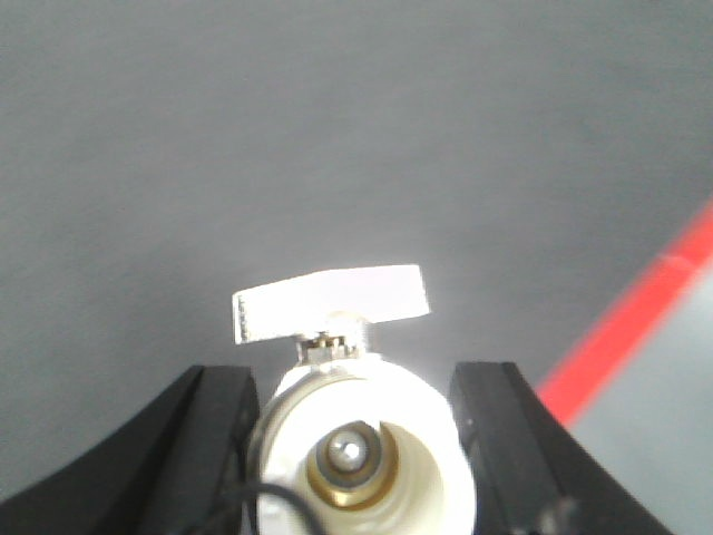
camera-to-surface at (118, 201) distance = 44.8 cm.
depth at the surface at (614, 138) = 49.3 cm.
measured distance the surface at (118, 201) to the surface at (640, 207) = 42.9 cm.
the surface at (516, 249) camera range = 44.9 cm.
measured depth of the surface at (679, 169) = 47.8 cm.
